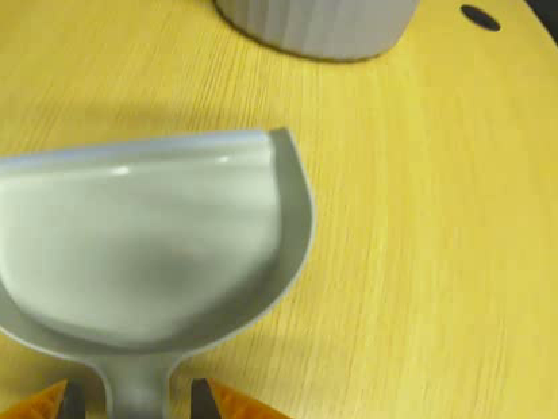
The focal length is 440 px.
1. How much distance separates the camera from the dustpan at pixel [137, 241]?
That's 22.5 centimetres.
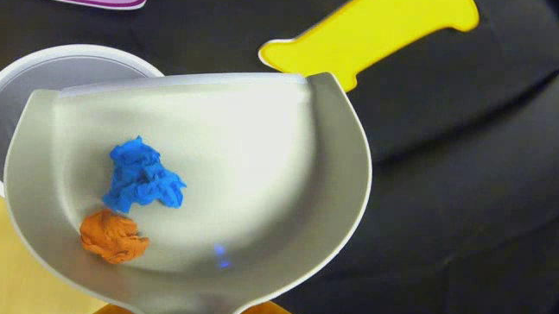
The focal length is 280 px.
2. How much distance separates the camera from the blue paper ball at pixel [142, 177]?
That's 13.8 centimetres.
